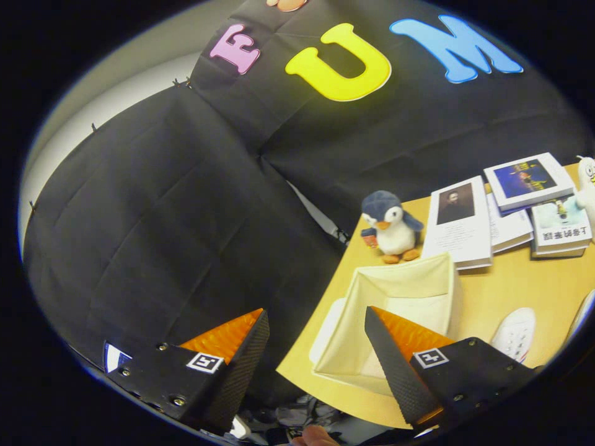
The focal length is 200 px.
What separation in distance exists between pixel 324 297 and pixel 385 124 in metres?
0.693

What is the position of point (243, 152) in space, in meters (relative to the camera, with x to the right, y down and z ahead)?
(-0.284, -0.414, 0.967)

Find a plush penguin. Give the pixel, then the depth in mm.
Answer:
(391, 226), 455 mm

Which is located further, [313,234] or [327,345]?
[313,234]

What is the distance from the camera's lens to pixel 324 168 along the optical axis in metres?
0.870

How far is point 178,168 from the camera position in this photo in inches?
31.53

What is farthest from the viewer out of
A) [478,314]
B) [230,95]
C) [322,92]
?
[230,95]

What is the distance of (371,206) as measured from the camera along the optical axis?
17.79 inches

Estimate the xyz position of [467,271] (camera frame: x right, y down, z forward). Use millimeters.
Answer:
(371, 120, 319)

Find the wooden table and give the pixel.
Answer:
[532,291]

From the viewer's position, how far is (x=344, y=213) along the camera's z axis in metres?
1.058

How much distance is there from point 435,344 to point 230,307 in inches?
36.10

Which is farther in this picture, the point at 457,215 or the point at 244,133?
the point at 244,133

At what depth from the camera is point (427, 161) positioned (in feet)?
1.827

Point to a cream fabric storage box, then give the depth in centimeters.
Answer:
(408, 291), 36.7 centimeters

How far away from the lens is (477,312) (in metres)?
0.236

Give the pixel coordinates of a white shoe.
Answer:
[514,334]

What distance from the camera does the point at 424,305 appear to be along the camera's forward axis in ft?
1.125

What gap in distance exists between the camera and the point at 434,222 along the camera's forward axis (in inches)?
16.96

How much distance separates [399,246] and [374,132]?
445 mm

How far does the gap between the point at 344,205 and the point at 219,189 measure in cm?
61.9
